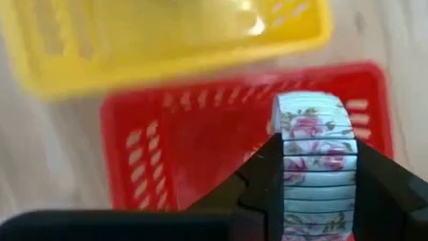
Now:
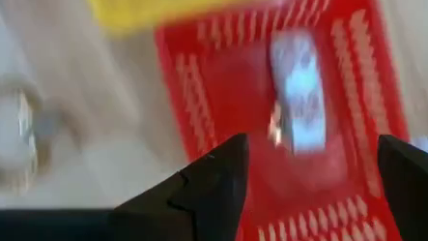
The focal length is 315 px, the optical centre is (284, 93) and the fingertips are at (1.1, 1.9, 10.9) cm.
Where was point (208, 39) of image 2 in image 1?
[175, 106]
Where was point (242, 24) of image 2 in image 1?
[222, 96]
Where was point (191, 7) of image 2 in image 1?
[164, 76]
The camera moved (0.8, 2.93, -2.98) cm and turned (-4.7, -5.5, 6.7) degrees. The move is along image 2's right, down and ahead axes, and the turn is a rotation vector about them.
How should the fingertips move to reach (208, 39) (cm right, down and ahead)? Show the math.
In image 1: (175, 106)
Lens distortion: small
Corrected for the turn = (175, 106) rotated by (4.7, 5.5, -6.7) degrees = (209, 91)
Parallax in y = 91 - 39 = 52 px
Pixels from centre = 91 - 93 = -2 px
Depth = (focal length × move down - pixels from centre × move ahead) / parallax = (315 × 2.93 - (-2) × (-2.98)) / 52 = (922.95 - 5.96) / 52 = 916.99 / 52 = 17.6 cm
Right of the camera = (x - centre x) × depth / focal length = (208 - 284) × 17.6 / 315 = -4.2 cm
Down from the camera = (y - centre y) × depth / focal length = (39 - 93) × 17.6 / 315 = -3.0 cm
Offset = (right, down, depth) - fingertips = (-4.2, -3.0, 17.6) - (1.1, 1.9, 10.9) = (-5.3, -4.9, 6.7) cm
If I closed now, would that point be between the fingertips? no
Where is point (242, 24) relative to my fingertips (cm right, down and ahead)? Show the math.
In image 1: (222, 96)
Lens distortion: small
Corrected for the turn = (222, 96) rotated by (4.7, 5.5, -6.7) degrees = (252, 76)
Parallax in y = 76 - 24 = 52 px
Pixels from centre = 76 - 93 = -17 px
Depth = (focal length × move down - pixels from centre × move ahead) / parallax = (315 × 2.93 - (-17) × (-2.98)) / 52 = (922.95 - 50.66) / 52 = 872.29 / 52 = 16.8 cm
Right of the camera = (x - centre x) × depth / focal length = (242 - 284) × 16.8 / 315 = -2.2 cm
Down from the camera = (y - centre y) × depth / focal length = (24 - 93) × 16.8 / 315 = -3.7 cm
Offset = (right, down, depth) - fingertips = (-2.2, -3.7, 16.8) - (1.1, 1.9, 10.9) = (-3.3, -5.6, 5.9) cm
If I closed now, would that point be between the fingertips? no
